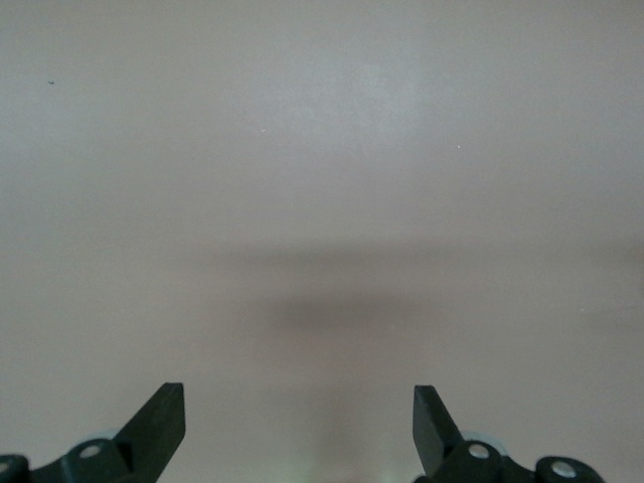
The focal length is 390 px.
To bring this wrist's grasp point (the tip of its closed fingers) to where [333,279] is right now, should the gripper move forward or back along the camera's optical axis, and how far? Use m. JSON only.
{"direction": "forward", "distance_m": 0.419}

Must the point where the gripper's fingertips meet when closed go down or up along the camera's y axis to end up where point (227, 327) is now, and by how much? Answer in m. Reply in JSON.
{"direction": "down", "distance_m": 0.066}

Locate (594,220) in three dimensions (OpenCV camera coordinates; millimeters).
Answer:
(377, -35, 542)

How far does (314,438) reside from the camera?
64.0 centimetres

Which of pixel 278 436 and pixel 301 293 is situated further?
pixel 278 436

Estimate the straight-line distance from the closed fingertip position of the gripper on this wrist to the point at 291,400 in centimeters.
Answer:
50.4

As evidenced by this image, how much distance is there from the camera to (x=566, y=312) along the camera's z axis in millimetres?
572

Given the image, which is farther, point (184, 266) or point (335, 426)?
point (335, 426)

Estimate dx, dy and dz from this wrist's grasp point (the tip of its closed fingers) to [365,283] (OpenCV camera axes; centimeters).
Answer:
(7.1, -0.7, 41.7)

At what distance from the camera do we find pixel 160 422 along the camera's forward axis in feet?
0.43

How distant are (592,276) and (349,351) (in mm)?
371

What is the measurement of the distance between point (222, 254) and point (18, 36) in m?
0.41

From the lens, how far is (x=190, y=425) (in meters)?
0.65

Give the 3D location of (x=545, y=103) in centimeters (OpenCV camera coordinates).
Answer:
(29.4, -19.0, 51.4)

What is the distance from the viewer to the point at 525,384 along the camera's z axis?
0.60m

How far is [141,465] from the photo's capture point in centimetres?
12.0

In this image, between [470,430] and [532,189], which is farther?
[470,430]

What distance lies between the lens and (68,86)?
1.804ft

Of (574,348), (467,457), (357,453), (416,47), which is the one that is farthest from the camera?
(357,453)

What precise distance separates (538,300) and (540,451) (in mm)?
255

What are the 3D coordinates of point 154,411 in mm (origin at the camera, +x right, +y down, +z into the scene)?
(-59, 57, 135)

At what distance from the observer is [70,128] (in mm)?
562

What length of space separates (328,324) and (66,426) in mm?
495

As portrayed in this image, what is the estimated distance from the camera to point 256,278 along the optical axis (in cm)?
59.1

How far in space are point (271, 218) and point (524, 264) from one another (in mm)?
373

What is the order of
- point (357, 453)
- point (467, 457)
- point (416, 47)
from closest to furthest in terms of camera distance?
point (467, 457), point (416, 47), point (357, 453)

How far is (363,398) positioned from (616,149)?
0.51m
